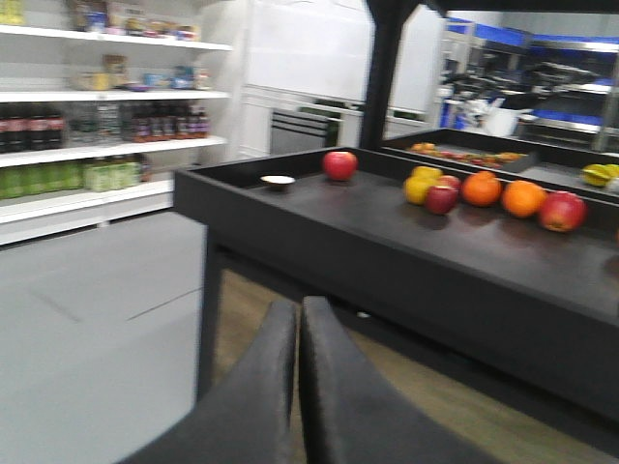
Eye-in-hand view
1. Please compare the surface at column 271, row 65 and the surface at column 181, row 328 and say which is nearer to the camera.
surface at column 181, row 328
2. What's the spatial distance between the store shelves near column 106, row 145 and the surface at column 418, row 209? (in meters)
2.02
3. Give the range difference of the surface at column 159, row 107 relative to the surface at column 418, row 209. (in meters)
1.72
